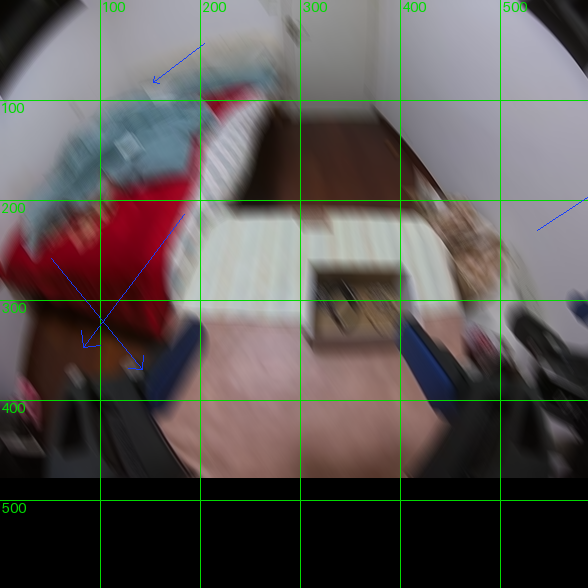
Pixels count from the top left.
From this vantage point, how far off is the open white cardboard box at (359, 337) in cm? It's about 33.3 centimetres away.
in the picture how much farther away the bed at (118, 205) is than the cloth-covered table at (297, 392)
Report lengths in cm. About 28.0 centimetres.
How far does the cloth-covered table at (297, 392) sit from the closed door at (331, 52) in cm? Looks like 245.1 centimetres.
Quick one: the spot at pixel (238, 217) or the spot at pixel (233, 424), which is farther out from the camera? The farther one is the spot at pixel (238, 217).
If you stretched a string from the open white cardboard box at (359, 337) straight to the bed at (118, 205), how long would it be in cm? I'd say 77.4 centimetres.
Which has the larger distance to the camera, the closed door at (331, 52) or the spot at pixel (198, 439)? The closed door at (331, 52) is more distant.
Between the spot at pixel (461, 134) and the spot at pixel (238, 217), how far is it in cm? About 118.7 centimetres, straight-line.
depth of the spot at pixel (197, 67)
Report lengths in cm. Close to 163.6 centimetres.
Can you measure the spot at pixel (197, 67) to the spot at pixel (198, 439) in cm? Straight line: 251.7 centimetres.
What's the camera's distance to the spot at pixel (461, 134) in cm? About 91.7 centimetres.
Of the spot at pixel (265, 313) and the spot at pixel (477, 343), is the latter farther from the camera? Yes
